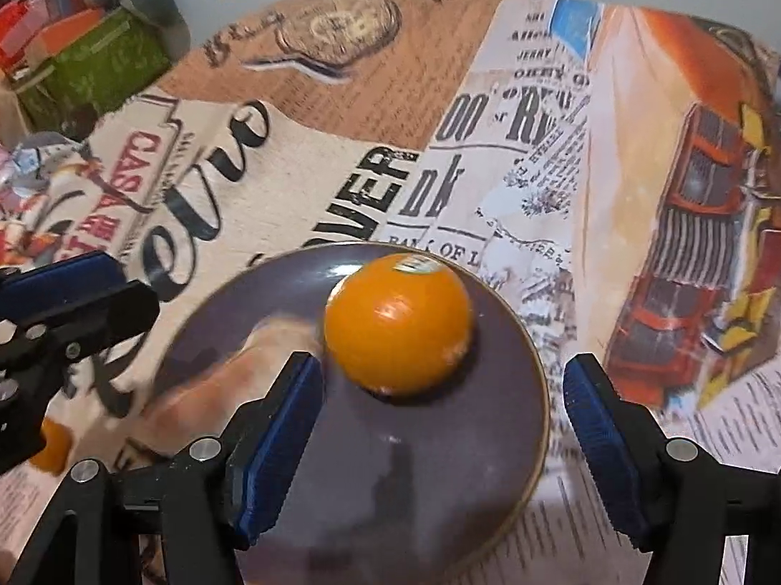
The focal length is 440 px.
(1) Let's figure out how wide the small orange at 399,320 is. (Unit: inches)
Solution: 2.5in
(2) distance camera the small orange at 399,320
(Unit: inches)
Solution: 7.0in
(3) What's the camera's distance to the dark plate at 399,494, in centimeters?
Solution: 17.1cm
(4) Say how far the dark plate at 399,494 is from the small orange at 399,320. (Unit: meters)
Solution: 0.077m
